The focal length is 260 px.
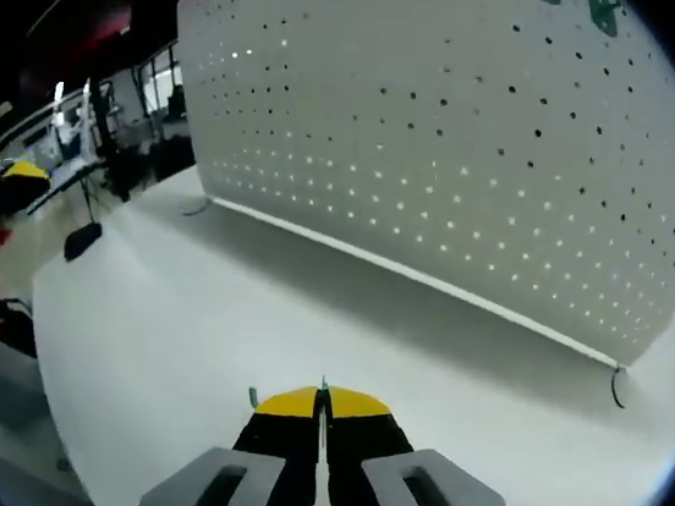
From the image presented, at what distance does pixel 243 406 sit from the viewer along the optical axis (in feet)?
0.523

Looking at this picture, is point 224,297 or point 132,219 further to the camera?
point 132,219

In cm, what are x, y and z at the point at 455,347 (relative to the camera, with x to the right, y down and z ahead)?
(10.7, 8.3, 20.4)

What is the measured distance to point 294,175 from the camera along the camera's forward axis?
28.5 cm

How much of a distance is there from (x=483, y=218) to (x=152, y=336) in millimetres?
327

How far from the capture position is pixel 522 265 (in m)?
0.194

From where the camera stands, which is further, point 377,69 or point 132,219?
point 132,219

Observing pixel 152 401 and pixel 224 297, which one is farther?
pixel 224 297

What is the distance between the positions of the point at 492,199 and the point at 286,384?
0.221m

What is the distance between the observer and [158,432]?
12.8 centimetres

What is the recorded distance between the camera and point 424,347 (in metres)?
0.206

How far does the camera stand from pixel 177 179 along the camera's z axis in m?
0.518

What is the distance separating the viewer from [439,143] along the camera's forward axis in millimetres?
185

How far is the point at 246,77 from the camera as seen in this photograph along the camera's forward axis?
0.235 metres

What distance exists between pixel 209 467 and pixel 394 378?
0.551 ft

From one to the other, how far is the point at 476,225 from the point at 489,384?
13.8 cm

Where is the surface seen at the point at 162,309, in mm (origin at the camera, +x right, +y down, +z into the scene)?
(-186, 59, 225)

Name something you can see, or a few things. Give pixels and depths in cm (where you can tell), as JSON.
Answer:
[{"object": "mounting plate", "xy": [477, 148], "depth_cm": 16.9}, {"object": "green hook", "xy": [323, 386]}, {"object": "thin dark wire", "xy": [615, 386]}, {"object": "table", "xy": [196, 331], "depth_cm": 20.9}]
